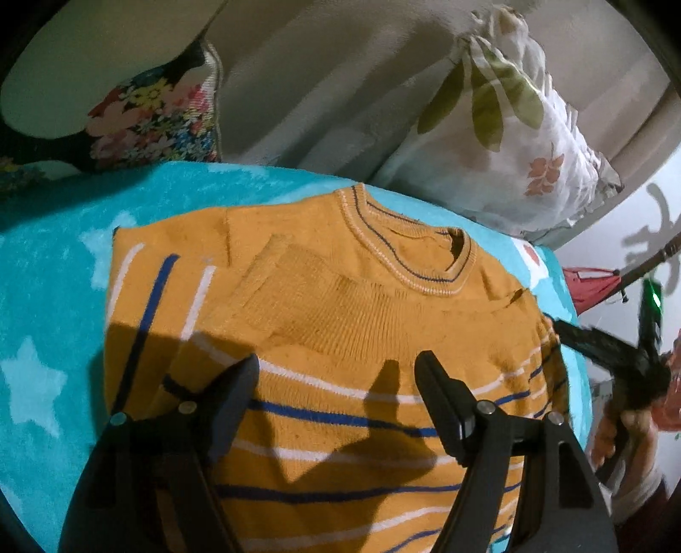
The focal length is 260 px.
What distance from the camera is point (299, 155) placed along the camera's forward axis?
9.55 inches

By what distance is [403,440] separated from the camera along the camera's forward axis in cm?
11.6

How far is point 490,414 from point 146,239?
0.170 metres

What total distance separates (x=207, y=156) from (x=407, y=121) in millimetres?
176

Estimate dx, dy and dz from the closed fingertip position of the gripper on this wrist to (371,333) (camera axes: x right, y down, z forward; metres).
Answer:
(0.019, -0.009, 0.007)

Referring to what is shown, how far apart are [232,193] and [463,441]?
18.5 cm

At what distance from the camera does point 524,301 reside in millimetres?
237

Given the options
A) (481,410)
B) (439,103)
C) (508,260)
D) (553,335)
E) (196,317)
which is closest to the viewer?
(481,410)

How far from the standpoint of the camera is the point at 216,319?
0.106m

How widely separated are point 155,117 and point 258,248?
0.364 feet

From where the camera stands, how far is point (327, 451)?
0.329 ft

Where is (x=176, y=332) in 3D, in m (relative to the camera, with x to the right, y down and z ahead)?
(-0.071, 0.021, 0.099)

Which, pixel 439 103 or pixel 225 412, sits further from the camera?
pixel 439 103

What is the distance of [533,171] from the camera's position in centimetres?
20.6

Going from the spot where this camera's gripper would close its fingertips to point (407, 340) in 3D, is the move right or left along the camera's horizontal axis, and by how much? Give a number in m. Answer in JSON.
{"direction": "right", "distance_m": 0.041}

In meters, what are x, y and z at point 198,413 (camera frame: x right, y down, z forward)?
(-0.044, 0.040, 0.067)

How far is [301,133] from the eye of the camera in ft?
0.714

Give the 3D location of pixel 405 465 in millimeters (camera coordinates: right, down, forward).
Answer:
(35, 93, 109)

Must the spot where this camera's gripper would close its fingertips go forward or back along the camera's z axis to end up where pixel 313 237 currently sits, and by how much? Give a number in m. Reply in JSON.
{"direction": "forward", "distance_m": 0.031}

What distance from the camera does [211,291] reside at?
11.3cm

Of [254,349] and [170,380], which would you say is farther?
[254,349]

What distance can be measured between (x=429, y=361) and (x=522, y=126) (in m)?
0.215

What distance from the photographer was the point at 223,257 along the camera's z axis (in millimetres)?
131

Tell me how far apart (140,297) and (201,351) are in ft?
0.136

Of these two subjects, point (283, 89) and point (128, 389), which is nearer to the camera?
point (128, 389)

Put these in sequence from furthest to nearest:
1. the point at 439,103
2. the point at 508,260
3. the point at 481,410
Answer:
the point at 508,260 → the point at 439,103 → the point at 481,410

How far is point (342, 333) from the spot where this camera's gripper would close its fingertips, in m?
0.010
